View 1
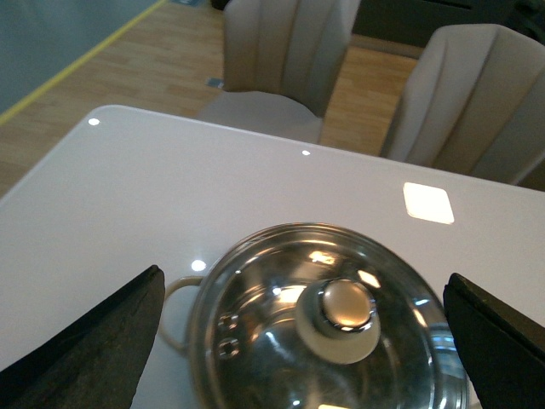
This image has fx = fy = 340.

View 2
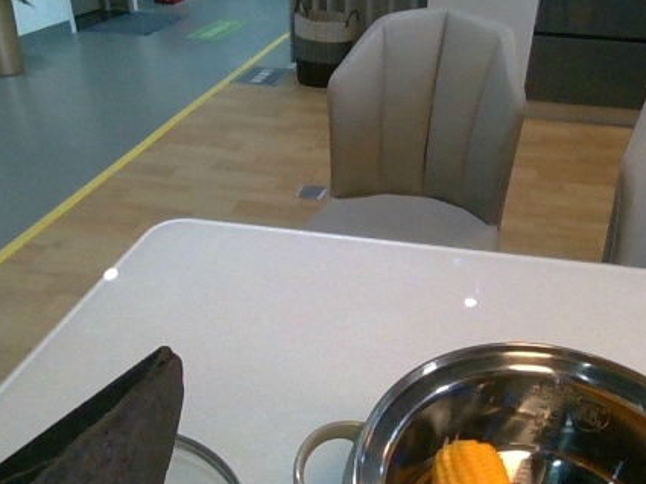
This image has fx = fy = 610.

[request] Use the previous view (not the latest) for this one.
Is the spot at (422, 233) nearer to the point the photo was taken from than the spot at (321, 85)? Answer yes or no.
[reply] yes
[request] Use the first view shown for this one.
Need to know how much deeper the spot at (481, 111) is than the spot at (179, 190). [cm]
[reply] Something like 43.9 centimeters.
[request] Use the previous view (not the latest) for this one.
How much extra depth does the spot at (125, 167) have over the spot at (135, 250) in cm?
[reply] Around 11.5 centimeters, I think.
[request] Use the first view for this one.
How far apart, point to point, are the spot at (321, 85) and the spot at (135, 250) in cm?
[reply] roughly 102.4 centimeters
